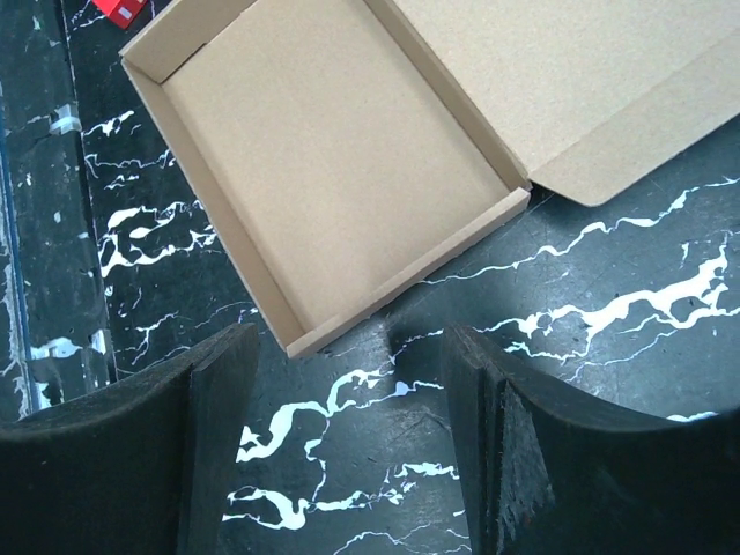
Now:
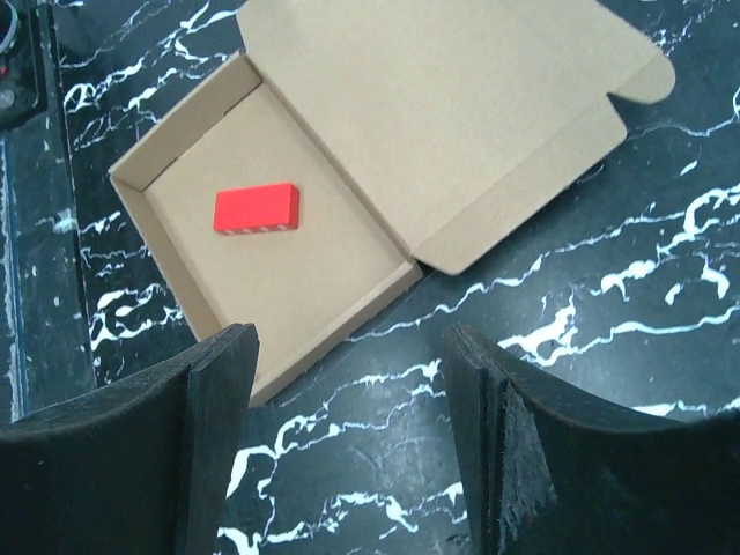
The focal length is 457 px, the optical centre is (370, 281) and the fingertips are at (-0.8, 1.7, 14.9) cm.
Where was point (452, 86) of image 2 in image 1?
out of view
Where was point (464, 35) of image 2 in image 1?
out of view
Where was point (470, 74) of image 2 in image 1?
out of view
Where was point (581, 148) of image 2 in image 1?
out of view
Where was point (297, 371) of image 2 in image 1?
[357, 320]
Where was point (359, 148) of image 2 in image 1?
[460, 33]
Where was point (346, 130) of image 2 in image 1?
[442, 6]
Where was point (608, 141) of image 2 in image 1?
out of view
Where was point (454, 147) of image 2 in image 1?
[599, 35]
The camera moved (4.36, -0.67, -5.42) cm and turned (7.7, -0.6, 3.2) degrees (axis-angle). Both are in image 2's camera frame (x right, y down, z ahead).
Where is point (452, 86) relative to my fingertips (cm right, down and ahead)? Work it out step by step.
Match in image 1: out of view, so can't triangulate
Depth ≈ 25.5 cm
Right of the camera = (x - centre x) * depth / focal length = (452 - 370) * 25.5 / 457 = 4.6 cm
Down from the camera = (y - centre y) * depth / focal length = (86 - 281) * 25.5 / 457 = -10.9 cm
From the fingertips = (right, down, depth) - fingertips = (4.6, -10.9, 25.5) - (-0.8, 1.7, 14.9) = (5.4, -12.6, 10.6) cm
Between the fingers? no
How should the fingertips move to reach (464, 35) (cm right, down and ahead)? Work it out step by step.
Match in image 1: out of view, so can't triangulate
Depth ≈ 25.9 cm
Right of the camera ≈ 5.4 cm
Down from the camera ≈ -14.1 cm
From the fingertips = (right, down, depth) - fingertips = (5.4, -14.1, 25.9) - (-0.8, 1.7, 14.9) = (6.2, -15.8, 11.0) cm
Between the fingers? no
